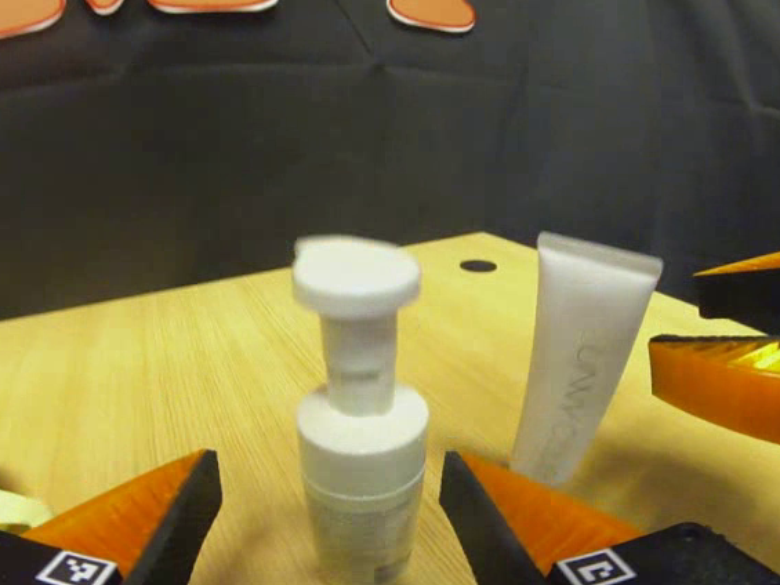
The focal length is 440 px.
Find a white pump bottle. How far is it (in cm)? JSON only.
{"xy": [361, 425], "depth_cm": 12.3}
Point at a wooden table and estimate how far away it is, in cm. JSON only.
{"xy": [109, 384], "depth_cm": 38.6}
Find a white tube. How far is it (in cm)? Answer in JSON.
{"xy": [581, 356], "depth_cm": 18.1}
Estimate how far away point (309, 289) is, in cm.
10.5
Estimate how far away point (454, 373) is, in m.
0.384
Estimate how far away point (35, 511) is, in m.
0.174
